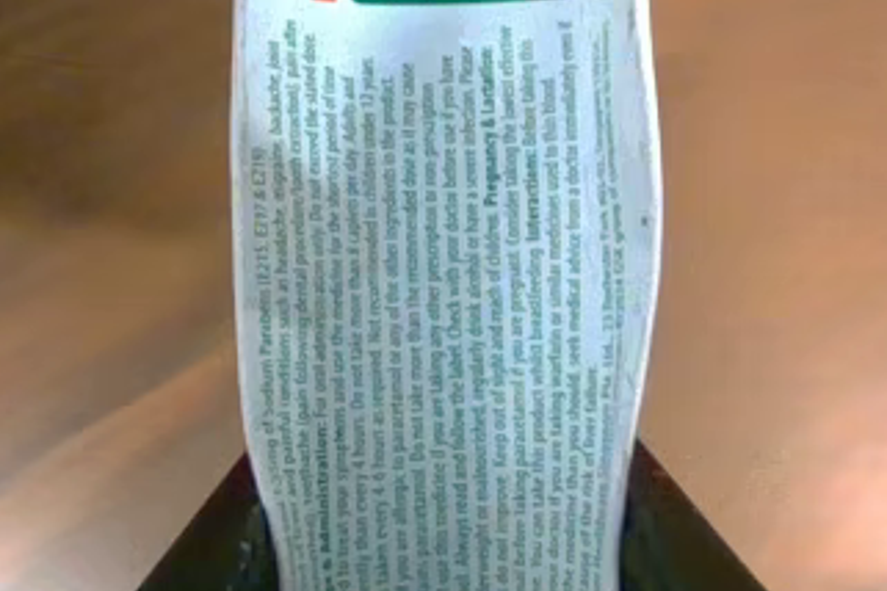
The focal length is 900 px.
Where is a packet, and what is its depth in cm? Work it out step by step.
Pixel: (451, 194)
Opposite edges: (233, 196), (659, 196)
Apparent size = 659 - 233 = 426 px
Real size: about 3.7 cm
Distance = focal length * real size / apparent size = 900 * 3.7 / 426 = 7.8 cm
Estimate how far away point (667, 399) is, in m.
0.26
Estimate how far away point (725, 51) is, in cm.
27.9
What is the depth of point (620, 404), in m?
0.08
